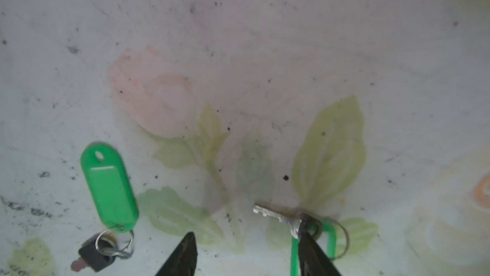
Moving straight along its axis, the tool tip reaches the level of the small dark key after 0.9 cm.
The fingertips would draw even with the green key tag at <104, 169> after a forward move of 1.8 cm.
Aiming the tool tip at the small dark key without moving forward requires 9.4 cm left and 3.0 cm down.
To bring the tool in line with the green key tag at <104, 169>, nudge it left.
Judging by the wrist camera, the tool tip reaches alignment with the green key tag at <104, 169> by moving up.
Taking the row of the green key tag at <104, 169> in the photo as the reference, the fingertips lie below it.
